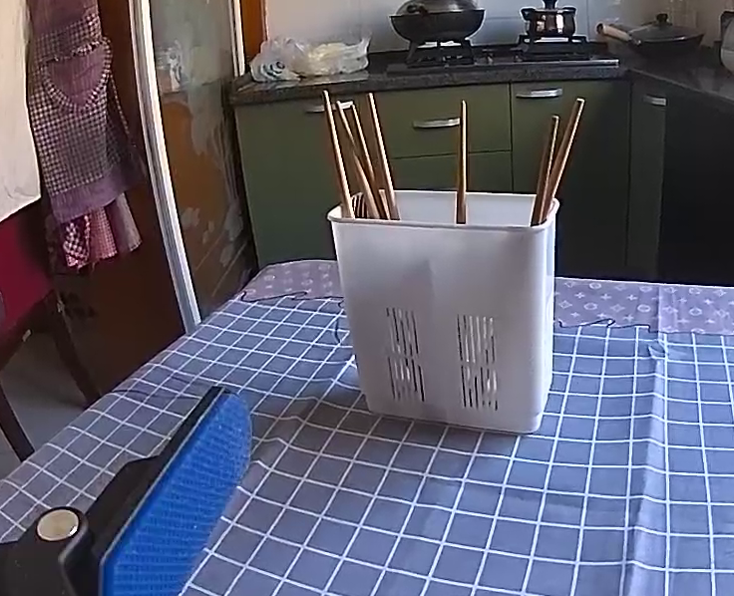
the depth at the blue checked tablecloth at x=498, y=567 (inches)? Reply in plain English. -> About 12.6 in.
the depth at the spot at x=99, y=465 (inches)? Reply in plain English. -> About 17.2 in.
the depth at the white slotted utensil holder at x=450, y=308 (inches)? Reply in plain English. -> About 15.3 in.
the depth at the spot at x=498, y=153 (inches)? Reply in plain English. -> About 73.9 in.
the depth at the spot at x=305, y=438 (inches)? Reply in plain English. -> About 17.8 in.
